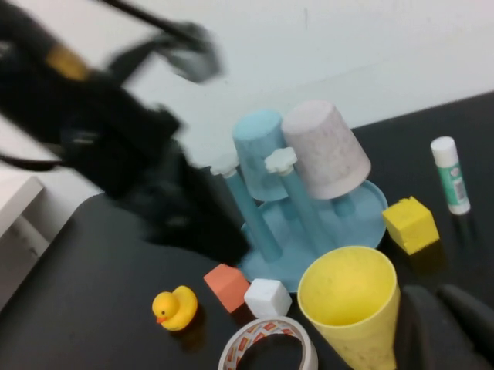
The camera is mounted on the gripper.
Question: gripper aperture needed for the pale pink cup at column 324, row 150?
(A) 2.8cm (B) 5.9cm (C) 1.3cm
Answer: B

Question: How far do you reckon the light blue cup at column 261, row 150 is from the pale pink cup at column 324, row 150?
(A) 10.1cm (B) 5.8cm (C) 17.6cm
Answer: B

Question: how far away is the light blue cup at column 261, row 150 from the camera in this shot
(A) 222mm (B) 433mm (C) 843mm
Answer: B

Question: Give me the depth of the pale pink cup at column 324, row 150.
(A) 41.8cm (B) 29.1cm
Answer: A

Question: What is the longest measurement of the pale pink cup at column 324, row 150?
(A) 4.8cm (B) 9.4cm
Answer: B

